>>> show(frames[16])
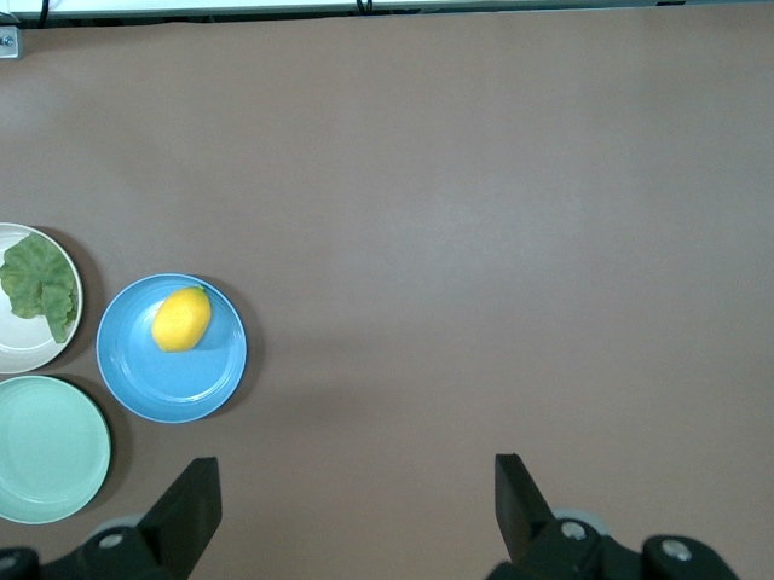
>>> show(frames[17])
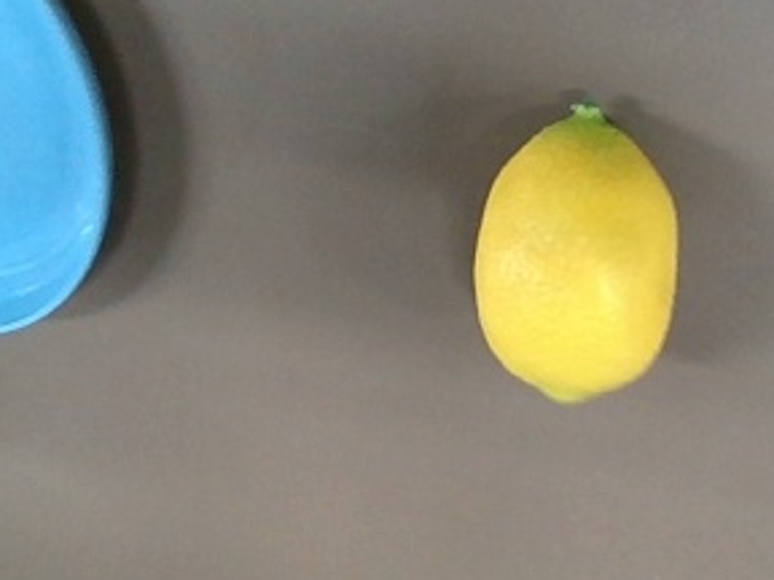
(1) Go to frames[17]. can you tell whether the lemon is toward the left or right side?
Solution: Right
